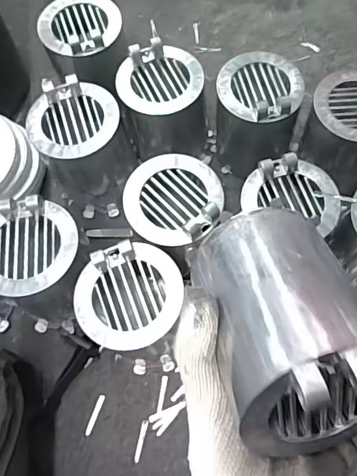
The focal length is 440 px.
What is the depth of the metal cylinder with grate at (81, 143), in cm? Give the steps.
Endpoints: (43, 79), (114, 187)
Physical span ≈ 13.4 cm
Span in pixels = sqrt((114 - 43)^2 + (187 - 79)^2) = 129 px
Distance = focal length * physical span / span in pixels = 440 * 13.4 / 129 = 45.7 cm
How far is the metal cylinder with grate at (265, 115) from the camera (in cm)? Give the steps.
Endpoints: (244, 52), (244, 178)
Physical span ≈ 13.8 cm
Span in pixels = 178 - 52 = 126 px
Distance = focal length * physical span / span in pixels = 440 * 13.8 / 126 = 48.2 cm
